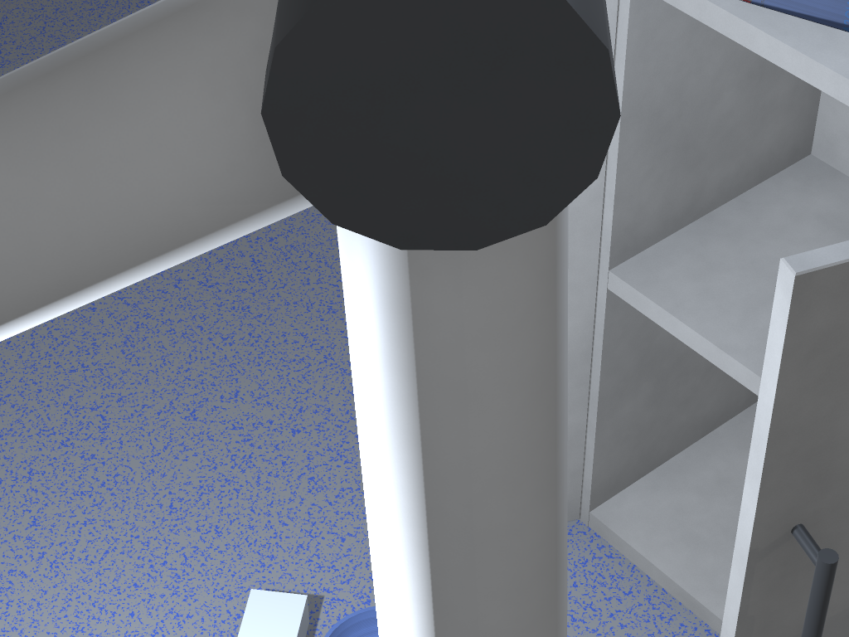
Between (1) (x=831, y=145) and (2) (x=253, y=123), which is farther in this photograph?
(1) (x=831, y=145)

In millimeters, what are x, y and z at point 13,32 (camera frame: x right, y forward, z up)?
(-427, 1935, 297)

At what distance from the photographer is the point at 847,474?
995mm

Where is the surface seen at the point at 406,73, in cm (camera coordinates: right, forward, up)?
(-0.5, 55.9, 7.4)

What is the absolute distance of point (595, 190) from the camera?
47.57 inches

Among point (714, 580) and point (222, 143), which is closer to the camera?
point (222, 143)

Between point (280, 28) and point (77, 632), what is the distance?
87.1 centimetres

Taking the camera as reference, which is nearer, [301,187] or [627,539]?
[301,187]

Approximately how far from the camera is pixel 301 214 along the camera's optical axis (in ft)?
5.596

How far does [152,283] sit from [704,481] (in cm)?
52.2

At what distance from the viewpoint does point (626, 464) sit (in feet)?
4.615

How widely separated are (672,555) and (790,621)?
0.310m

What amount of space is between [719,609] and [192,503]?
1.342ft

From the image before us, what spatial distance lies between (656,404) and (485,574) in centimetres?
66.7

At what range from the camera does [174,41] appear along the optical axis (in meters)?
0.598

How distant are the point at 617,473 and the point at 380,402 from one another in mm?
737

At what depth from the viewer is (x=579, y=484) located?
1394 millimetres

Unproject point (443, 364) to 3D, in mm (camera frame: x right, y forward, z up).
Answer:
(7, 663, -16)

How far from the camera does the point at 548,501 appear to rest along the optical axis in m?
0.734

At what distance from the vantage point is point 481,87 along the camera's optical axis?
0.563m

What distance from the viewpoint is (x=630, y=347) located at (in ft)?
4.331
